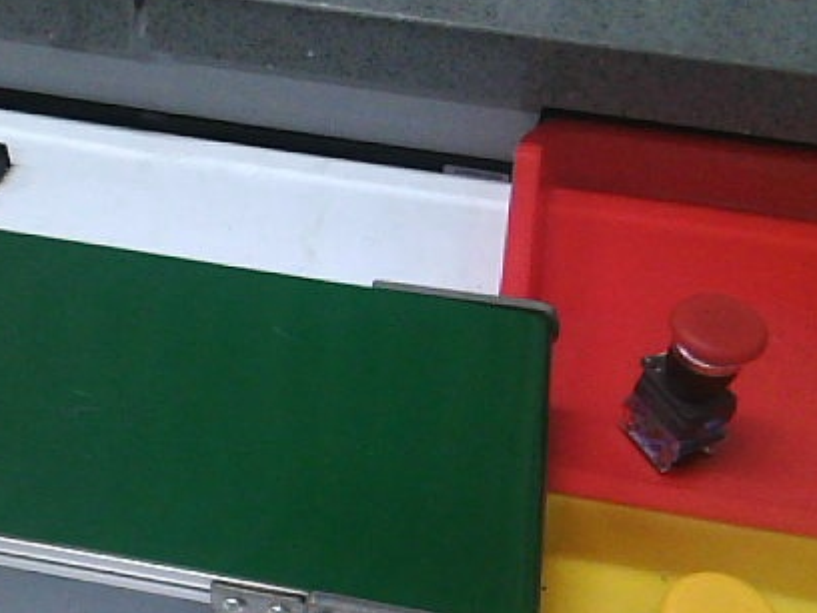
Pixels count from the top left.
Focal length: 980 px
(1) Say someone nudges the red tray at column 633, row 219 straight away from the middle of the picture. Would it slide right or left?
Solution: right
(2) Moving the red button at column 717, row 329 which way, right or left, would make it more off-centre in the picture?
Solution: right
